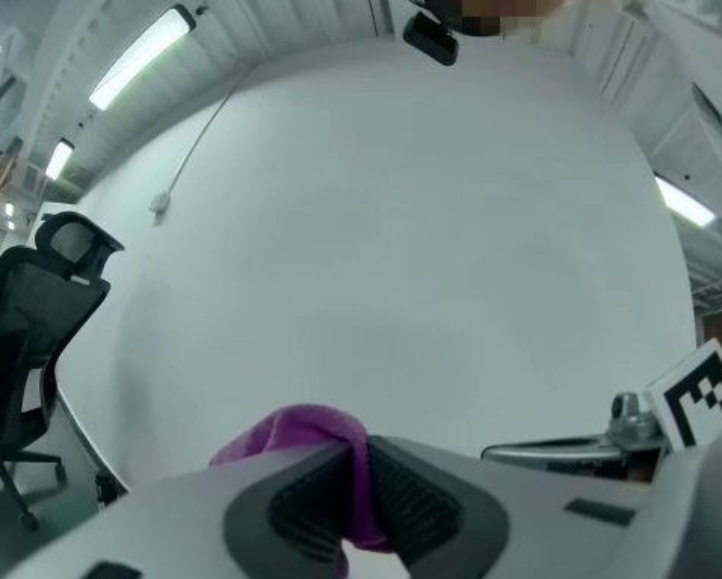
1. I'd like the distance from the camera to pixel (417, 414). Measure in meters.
0.404 m
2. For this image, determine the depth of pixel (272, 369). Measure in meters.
0.500 m
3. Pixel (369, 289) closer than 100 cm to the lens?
Yes
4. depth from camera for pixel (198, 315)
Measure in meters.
0.600 m
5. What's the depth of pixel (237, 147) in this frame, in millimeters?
840 mm
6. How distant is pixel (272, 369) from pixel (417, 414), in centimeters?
34.8 cm
